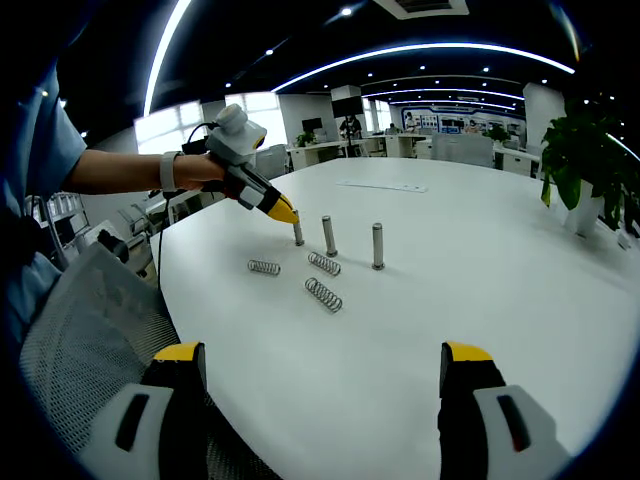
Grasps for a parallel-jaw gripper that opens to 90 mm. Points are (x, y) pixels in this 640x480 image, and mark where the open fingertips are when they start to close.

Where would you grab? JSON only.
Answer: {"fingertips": [[313, 319], [350, 290]]}

